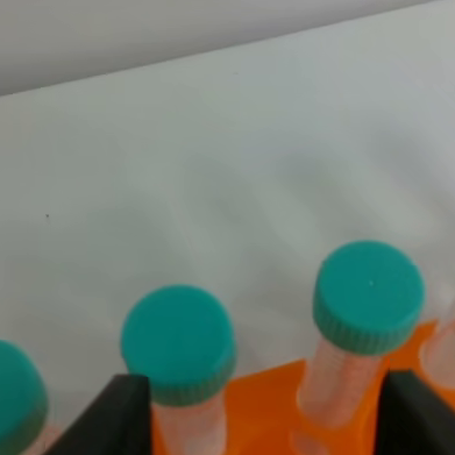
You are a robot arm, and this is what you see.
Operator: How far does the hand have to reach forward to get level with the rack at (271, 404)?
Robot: 4.5 cm more.
